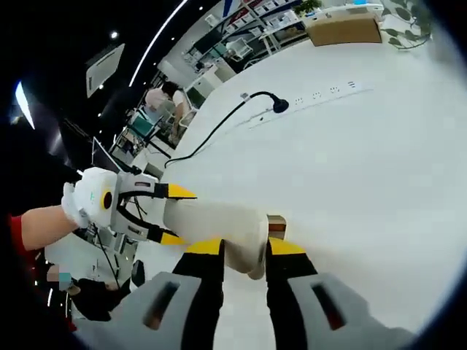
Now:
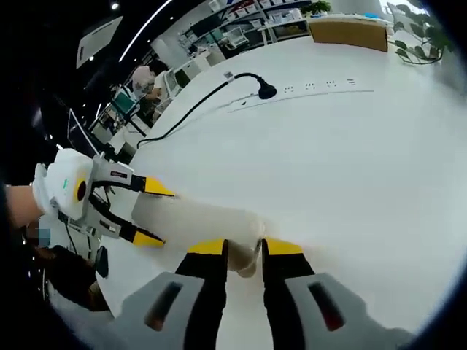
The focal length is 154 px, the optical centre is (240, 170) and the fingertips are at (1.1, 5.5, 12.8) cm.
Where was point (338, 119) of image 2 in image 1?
[344, 123]
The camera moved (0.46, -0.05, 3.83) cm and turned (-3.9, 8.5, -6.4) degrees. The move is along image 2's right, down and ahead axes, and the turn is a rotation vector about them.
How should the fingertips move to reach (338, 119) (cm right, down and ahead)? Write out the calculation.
Same point in image 1: (344, 123)
Lens distortion: too large to triangulate
Depth: about 16.8 cm
Right of the camera: about 13.2 cm
Down from the camera: about -6.9 cm
From the fingertips = (right, down, depth) - fingertips = (13.2, -6.9, 16.8) - (1.1, 5.5, 12.8) = (12.1, -12.4, 4.0) cm
Would the fingertips close on that exact spot? no
